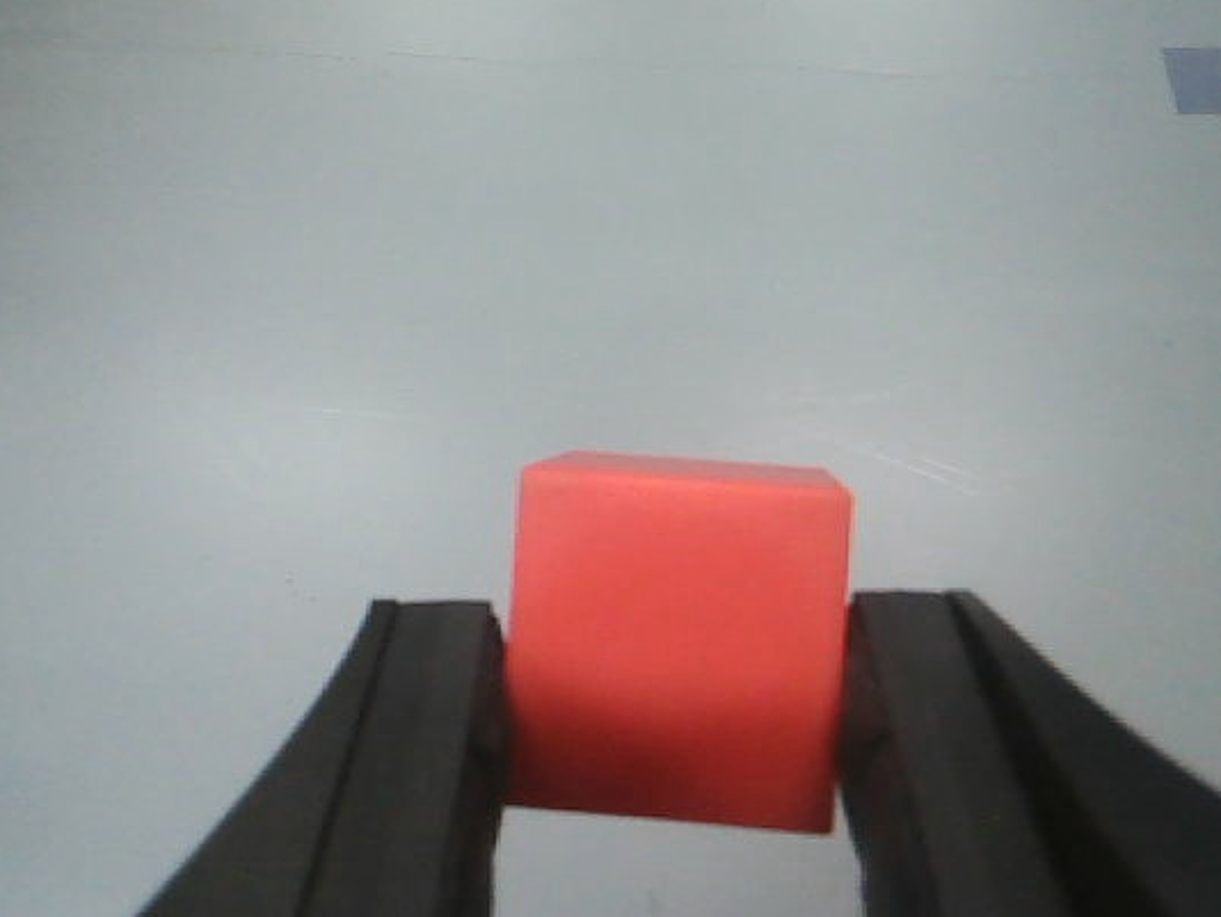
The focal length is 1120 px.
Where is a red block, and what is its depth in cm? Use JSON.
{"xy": [682, 586], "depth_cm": 10.4}
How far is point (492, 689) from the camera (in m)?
0.101
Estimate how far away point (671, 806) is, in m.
0.108
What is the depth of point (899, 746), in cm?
8.7
